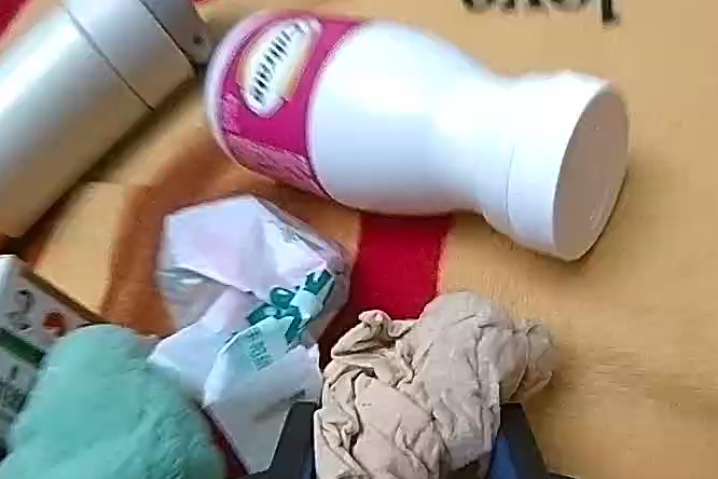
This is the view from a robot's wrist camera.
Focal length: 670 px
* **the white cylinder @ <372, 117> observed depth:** 6 inches
